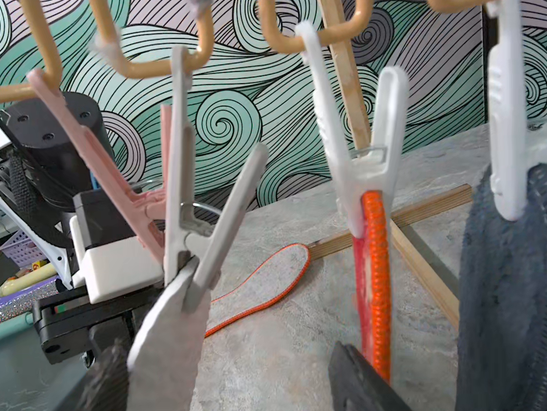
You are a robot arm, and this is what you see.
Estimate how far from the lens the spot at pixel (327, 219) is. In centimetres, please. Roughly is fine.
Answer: Around 65 centimetres.
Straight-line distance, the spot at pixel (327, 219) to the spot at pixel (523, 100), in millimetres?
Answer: Estimated: 547 millimetres.
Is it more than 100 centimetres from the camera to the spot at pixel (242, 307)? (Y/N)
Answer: N
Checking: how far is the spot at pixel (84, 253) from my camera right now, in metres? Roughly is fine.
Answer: Around 0.14 metres.
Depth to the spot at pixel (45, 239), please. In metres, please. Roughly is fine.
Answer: Looks like 0.25 metres.
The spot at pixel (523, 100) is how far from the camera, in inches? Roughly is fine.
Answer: It's 4 inches away.
